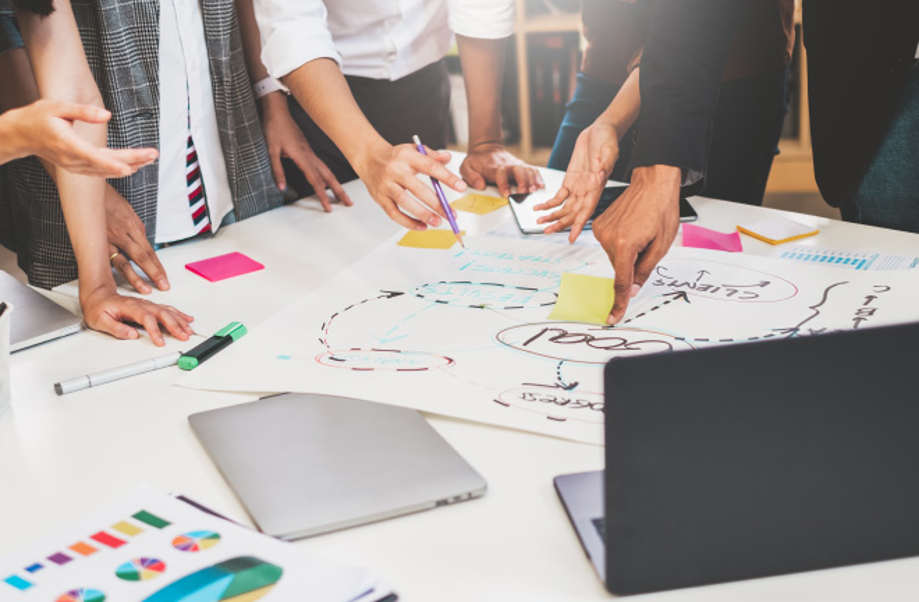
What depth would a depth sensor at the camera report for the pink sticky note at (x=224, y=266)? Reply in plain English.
Estimated at 5.8 feet.
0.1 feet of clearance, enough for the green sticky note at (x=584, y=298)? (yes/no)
No.
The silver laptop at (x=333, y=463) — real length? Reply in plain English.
close to 0.9 feet
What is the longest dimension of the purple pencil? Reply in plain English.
Roughly 0.5 feet.
